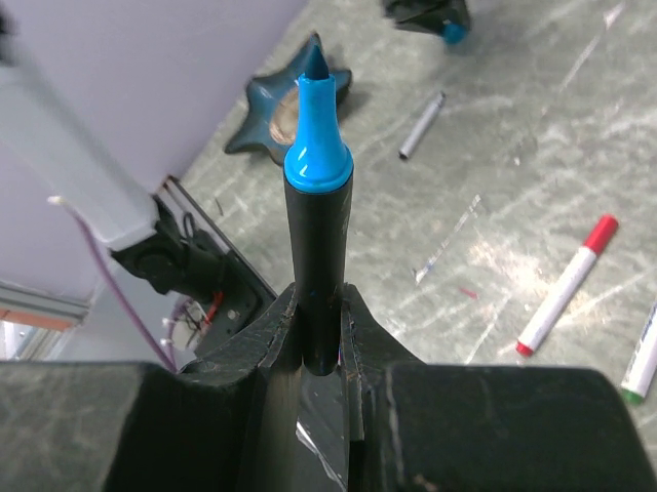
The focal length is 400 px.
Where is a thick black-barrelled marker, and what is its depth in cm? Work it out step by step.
Position in the image: (318, 169)
Edge pixels: (287, 210), (349, 210)
Size in pixels = 349 - 287 = 62 px
True size ≈ 1.5 cm
Depth = focal length × true size / size in pixels = 400 × 1.5 / 62 = 9.7 cm
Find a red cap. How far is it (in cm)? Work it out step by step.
Position in the image: (603, 233)
Edge pixels: (591, 250), (614, 217)
Size in pixels = √((614 - 591)² + (250 - 217)²) = 40 px
True size ≈ 3.0 cm
Depth = focal length × true size / size in pixels = 400 × 3.0 / 40 = 30.0 cm
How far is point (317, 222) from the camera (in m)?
0.097
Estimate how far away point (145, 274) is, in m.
0.446
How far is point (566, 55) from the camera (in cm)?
38.0
